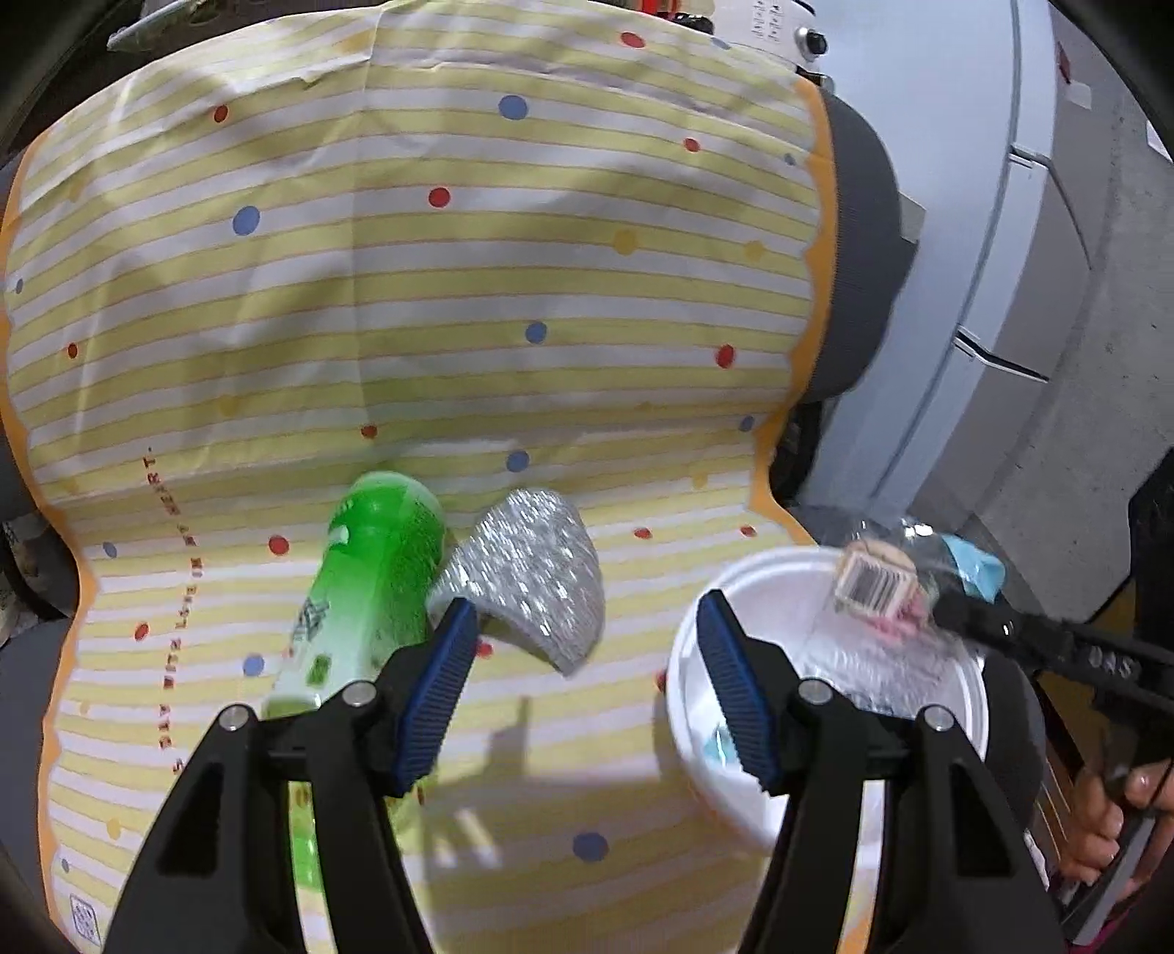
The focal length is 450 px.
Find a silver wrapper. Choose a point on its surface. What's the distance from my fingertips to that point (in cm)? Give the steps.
Where the fingertips would meet: pixel (586, 613), depth ≈ 13.1 cm
Silver wrapper: pixel (533, 580), depth ≈ 21.4 cm
Forward = object depth - fingertip depth = 21.4 - 13.1 = 8.3 cm
Right of the fingertips ≈ -2.6 cm
Down from the fingertips ≈ 0.6 cm
Distance = √(forward² + right² + down²) = √(8.3² + (-2.6)² + 0.6²) = 8.7 cm
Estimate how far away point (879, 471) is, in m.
0.540
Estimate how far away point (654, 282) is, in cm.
22.3
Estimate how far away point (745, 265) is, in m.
0.236
